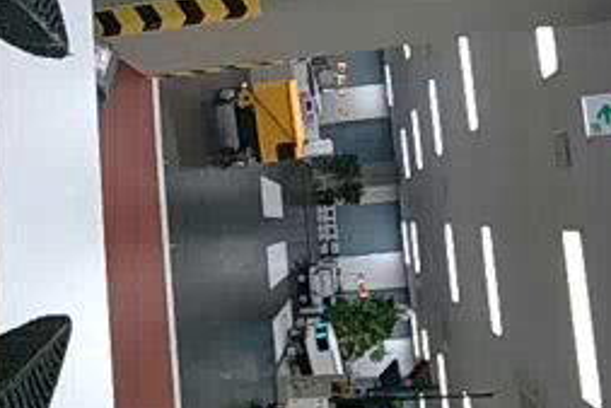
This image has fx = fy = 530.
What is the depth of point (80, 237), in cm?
55.2
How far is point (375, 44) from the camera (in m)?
2.817
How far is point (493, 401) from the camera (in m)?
6.552
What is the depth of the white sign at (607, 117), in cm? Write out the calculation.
Real size ~ 21.1 cm
Opposite edges: (605, 95), (609, 134)
Apparent size = sqrt((609 - 605)**2 + (134 - 95)**2) = 39 px
Distance = focal length * real size / apparent size = 530 * 21.1 / 39 = 286.7 cm
